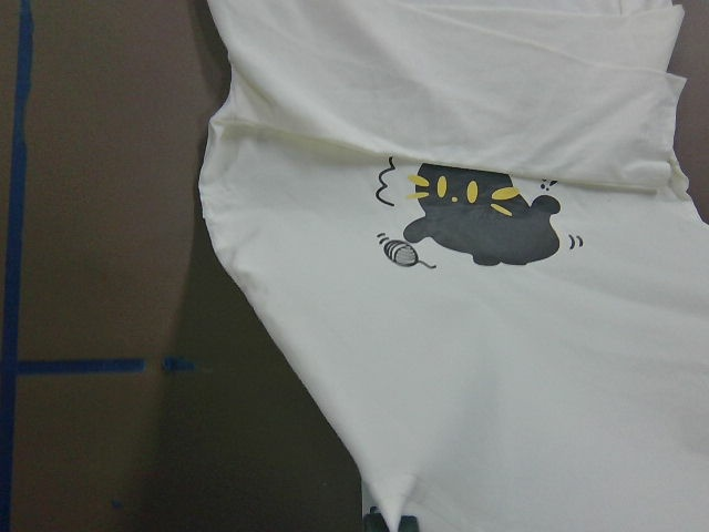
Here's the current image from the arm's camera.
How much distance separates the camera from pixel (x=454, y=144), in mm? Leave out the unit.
470

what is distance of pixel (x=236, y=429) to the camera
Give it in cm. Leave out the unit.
41.0

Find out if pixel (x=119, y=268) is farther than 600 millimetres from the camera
no

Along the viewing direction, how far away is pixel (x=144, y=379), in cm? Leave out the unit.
39.4

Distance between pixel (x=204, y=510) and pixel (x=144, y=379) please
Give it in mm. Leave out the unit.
112

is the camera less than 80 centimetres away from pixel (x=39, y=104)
yes

